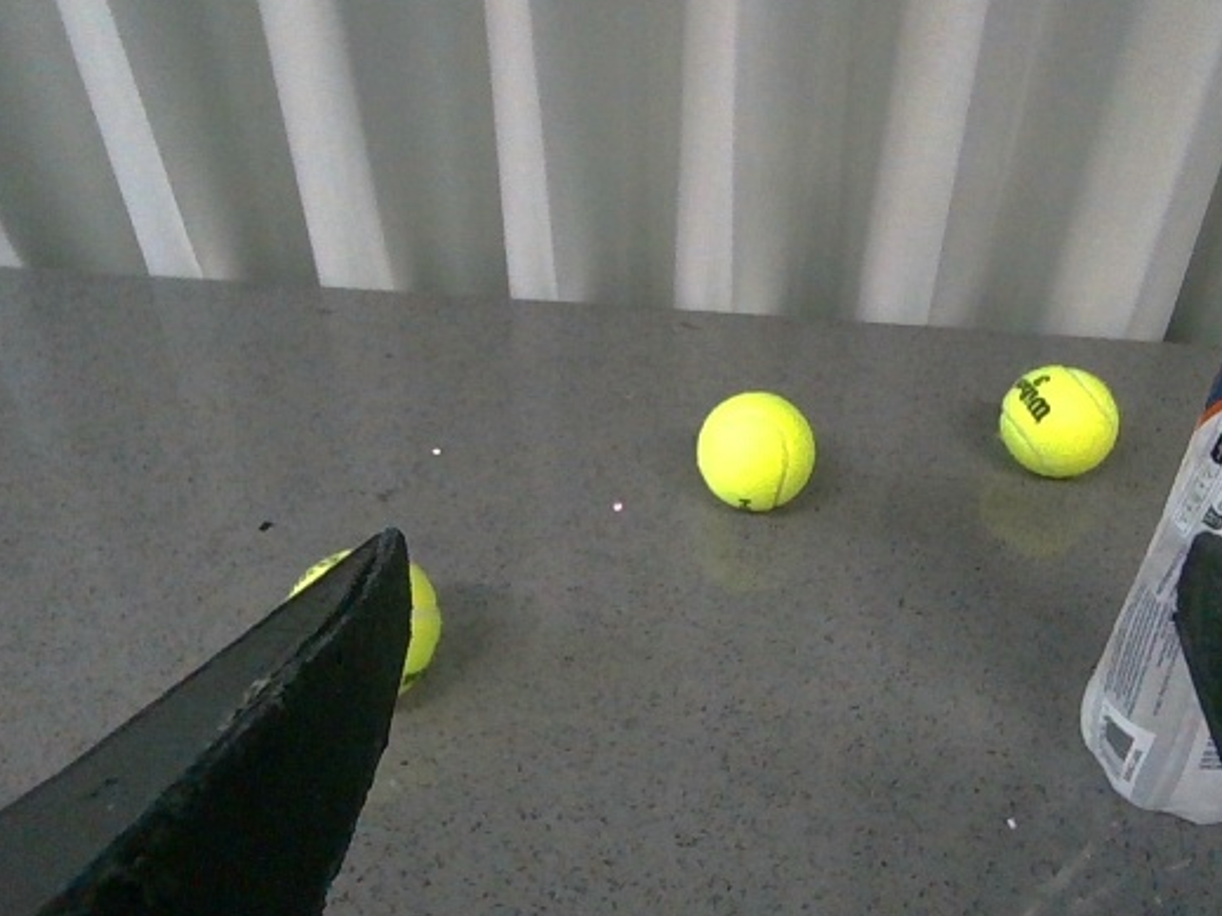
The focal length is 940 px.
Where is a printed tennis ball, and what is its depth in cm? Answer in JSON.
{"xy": [1060, 417], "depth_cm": 55.7}
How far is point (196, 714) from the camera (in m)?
0.071
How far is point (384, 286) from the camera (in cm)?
77.6
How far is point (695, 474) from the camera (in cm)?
57.5
